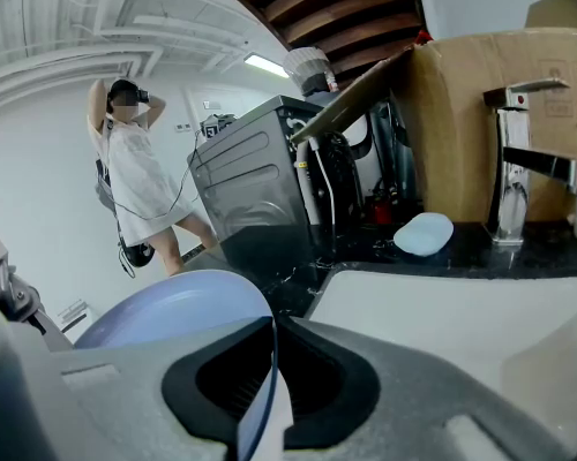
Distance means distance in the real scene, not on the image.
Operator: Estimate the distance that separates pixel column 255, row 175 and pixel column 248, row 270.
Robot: about 34.7 cm
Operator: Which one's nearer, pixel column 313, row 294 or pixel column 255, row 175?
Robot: pixel column 313, row 294
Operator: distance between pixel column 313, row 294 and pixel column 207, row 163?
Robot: about 63.1 cm
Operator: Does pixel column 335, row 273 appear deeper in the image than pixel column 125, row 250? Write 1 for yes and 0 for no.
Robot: 0
